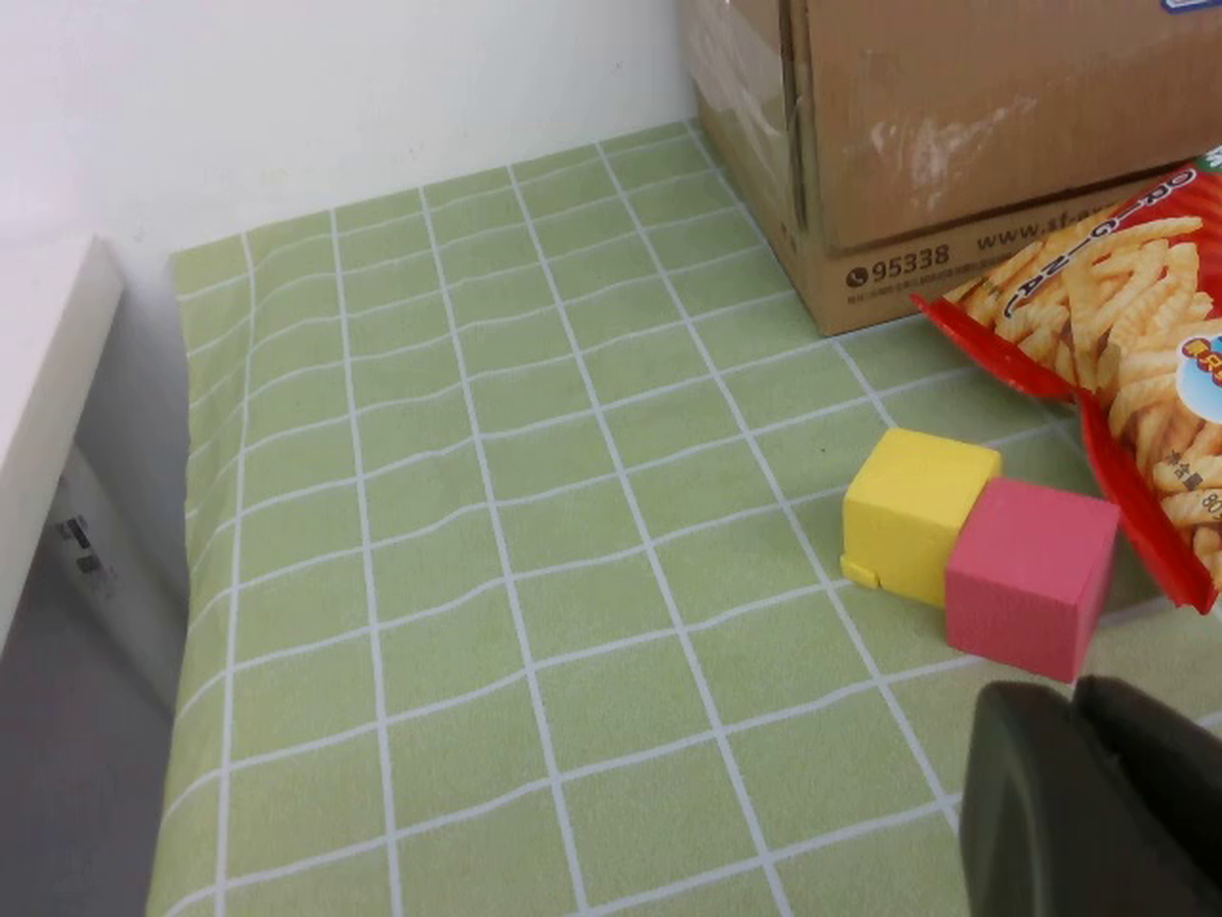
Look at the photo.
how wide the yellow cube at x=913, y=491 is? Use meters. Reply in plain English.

The real-world width of the yellow cube at x=913, y=491 is close to 0.034 meters.

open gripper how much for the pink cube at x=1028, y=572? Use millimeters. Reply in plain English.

Edge to edge, the pink cube at x=1028, y=572 spans 42 millimeters.

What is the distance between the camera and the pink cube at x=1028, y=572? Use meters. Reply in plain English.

Along the camera's viewing axis, the pink cube at x=1028, y=572 is 0.305 meters out.

